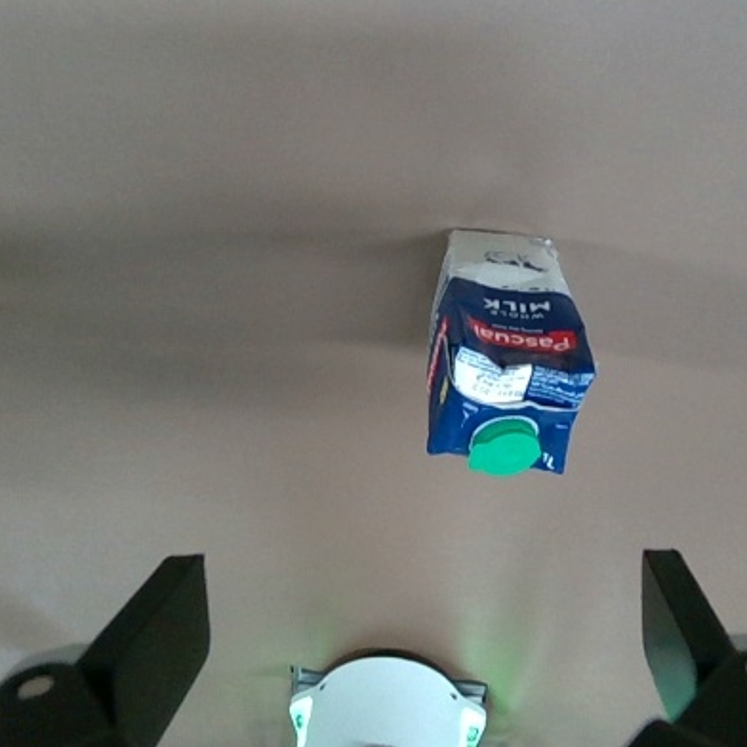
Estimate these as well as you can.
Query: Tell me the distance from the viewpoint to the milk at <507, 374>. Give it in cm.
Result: 33.0 centimetres
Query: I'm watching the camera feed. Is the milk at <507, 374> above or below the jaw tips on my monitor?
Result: above
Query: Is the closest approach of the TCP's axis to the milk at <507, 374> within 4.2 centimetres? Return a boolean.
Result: true
